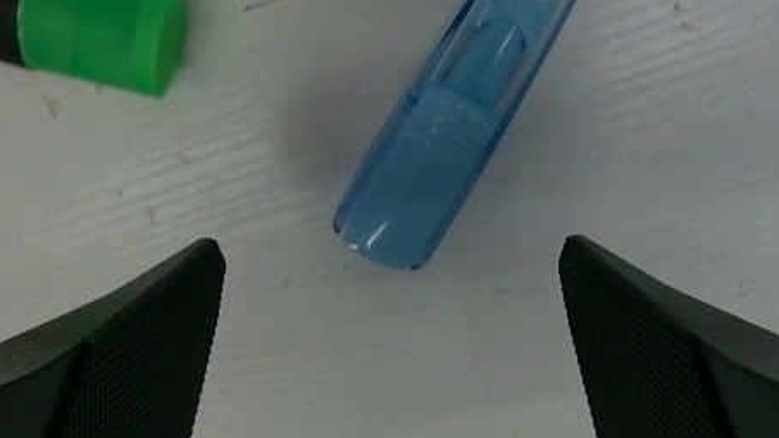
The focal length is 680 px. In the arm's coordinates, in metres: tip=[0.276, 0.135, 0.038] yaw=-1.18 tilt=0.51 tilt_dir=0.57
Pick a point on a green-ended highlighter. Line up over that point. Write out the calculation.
Green-ended highlighter: at (92, 23)
Where the gripper would land: (398, 212)
Gap right in the image ~ -0.068 m
Gap up in the image ~ 0.045 m
Image right, in the arm's axes = (cos(yaw), sin(yaw)) = (cos(-1.18), sin(-1.18)) = (0.381, -0.925)
Image up, in the arm's axes = (-sin(yaw), cos(yaw)) = (0.925, 0.381)
Move = gap right * image right + gap up * image up = -0.068 * (0.381, -0.925) + 0.045 * (0.925, 0.381) = (0.016, 0.080) m
Goal = tip + move = (0.276, 0.135) + (0.016, 0.080) = (0.292, 0.215) m
Distance to move = sqrt(0.016**2 + 0.080**2) = 0.082 m
Lined up to begin with (within 0.02 m)? 0.082 >= 0.02, so no
